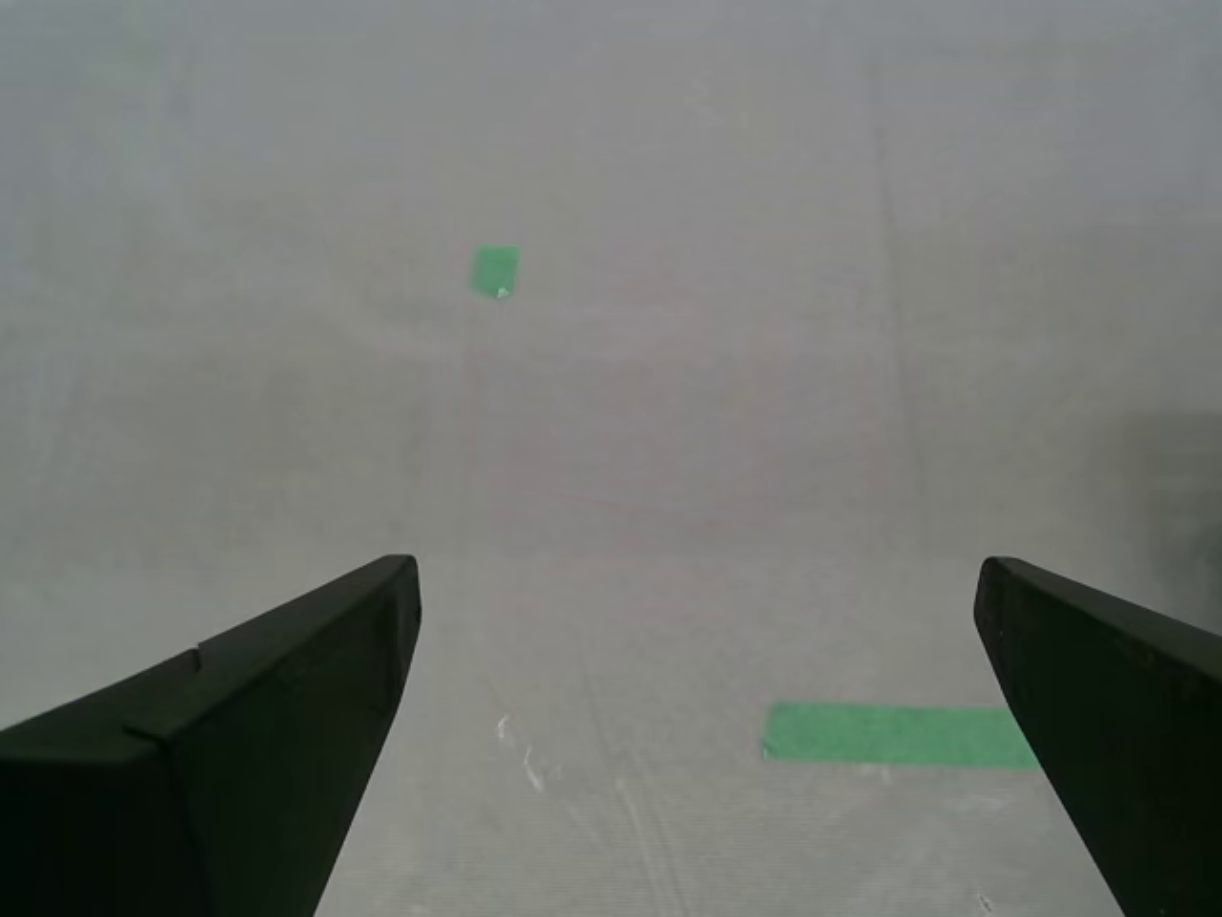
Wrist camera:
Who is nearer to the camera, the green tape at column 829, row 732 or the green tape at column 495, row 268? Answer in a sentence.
That would be the green tape at column 829, row 732.
